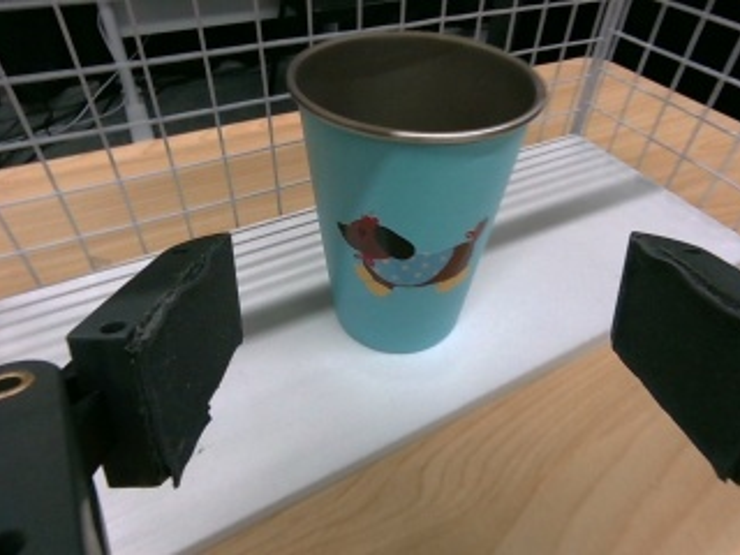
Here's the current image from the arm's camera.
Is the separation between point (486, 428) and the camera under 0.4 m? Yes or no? yes
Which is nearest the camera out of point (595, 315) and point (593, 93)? point (595, 315)
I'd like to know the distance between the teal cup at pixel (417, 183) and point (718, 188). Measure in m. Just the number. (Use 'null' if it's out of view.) 0.312
